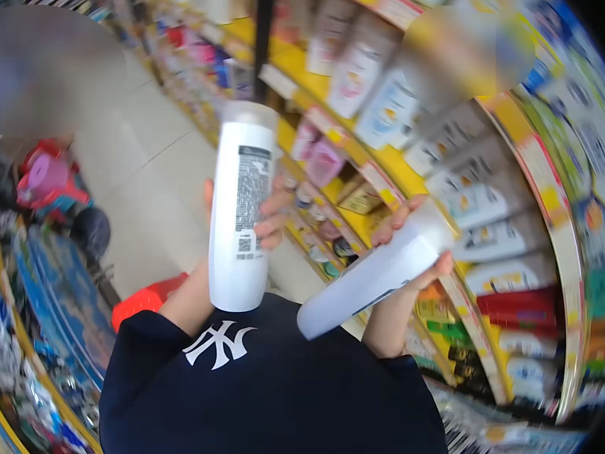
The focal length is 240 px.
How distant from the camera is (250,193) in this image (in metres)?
0.219

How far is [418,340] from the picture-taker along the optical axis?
73.5 centimetres

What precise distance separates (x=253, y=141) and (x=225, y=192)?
5.7 centimetres

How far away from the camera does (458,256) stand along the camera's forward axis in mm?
374

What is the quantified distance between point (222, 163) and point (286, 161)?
19.86 inches

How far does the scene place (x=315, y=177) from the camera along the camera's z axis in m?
0.647

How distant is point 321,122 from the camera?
1.428 feet

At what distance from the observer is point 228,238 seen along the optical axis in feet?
0.710

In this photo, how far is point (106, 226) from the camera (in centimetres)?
112.3

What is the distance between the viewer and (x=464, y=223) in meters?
0.328

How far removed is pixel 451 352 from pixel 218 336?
83.0cm

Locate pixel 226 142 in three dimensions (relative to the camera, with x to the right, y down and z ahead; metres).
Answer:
(-0.071, -0.081, 0.209)

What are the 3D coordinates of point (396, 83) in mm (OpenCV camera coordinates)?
(138, -201, 276)

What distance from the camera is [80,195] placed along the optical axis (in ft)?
3.810

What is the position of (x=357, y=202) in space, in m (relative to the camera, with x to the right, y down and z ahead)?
(0.141, -0.062, 0.601)
